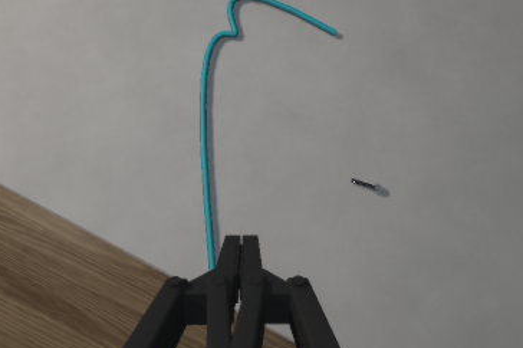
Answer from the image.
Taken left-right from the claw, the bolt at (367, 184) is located 3.8 inches right.
